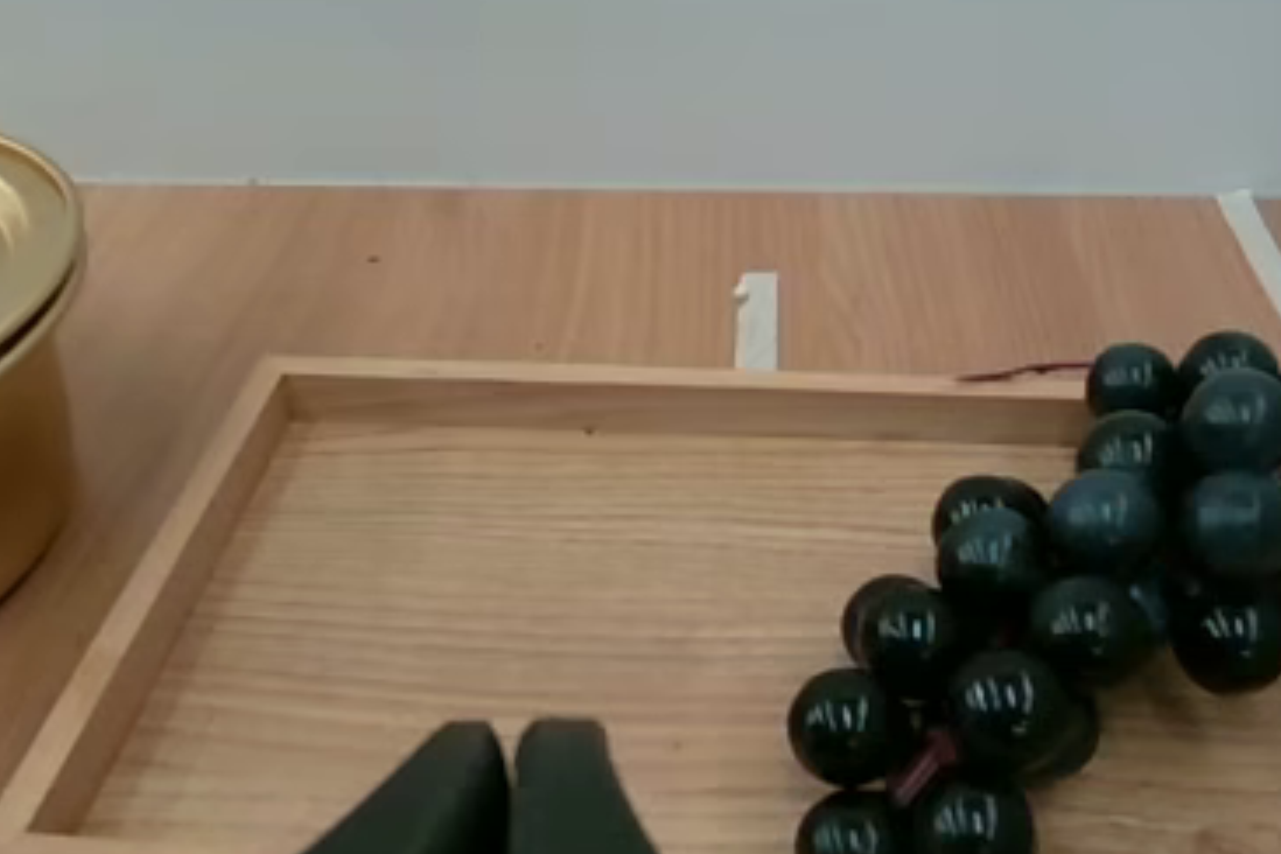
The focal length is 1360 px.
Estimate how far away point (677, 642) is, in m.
0.29
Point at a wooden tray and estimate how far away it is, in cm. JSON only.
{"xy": [400, 551], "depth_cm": 32.1}
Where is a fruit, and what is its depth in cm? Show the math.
Position in the image: (852, 736)
Endpoints: (804, 686), (890, 773)
Span in pixels = √((890 - 804)² + (773 - 686)²) = 122 px
Real span ≈ 2.1 cm
Distance = focal length · real span / span in pixels = 1360 · 2.1 / 122 = 23.4 cm
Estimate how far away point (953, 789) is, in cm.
23.1
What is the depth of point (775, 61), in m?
0.46
